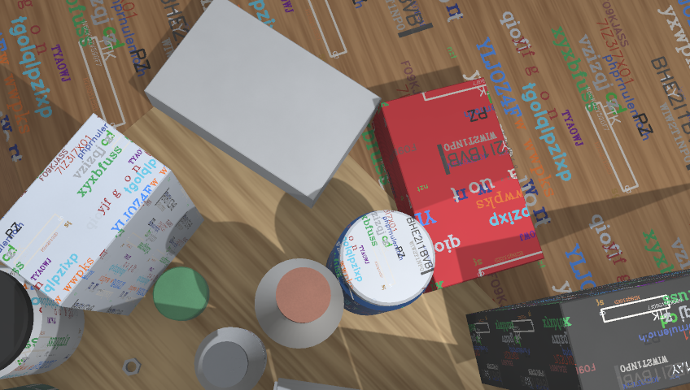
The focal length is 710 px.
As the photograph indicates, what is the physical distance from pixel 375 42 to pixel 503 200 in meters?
0.198

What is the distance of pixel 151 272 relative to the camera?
1.865ft

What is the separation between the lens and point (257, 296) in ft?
1.537

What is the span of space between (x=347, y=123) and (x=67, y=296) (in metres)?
0.279

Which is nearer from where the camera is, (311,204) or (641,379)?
(641,379)

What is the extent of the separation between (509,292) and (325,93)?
239mm

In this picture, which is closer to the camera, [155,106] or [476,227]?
[476,227]

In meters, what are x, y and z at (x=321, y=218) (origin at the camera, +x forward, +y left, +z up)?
(0.627, 0.021, -0.021)

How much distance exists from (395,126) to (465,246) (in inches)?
4.51

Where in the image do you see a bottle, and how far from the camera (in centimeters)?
[230, 360], 47.2 centimeters

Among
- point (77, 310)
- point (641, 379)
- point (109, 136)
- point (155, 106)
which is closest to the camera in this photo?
point (641, 379)

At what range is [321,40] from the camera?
661 mm

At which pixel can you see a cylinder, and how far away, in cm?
(181,293), 58.3 cm

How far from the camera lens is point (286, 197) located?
2.062ft

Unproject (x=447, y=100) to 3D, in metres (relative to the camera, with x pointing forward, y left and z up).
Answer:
(0.596, -0.087, 0.080)

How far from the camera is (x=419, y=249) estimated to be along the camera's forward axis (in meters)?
0.491

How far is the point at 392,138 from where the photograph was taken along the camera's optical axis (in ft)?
1.919

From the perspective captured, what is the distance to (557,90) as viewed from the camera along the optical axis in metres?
0.672

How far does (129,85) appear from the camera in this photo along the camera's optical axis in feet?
2.090
